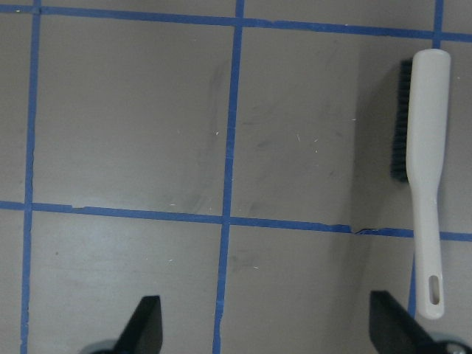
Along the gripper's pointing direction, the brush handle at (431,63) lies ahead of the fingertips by 21 cm.
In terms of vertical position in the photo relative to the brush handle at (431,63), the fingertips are further down.
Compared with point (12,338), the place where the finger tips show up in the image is higher.
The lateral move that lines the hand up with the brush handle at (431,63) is 19 cm right.
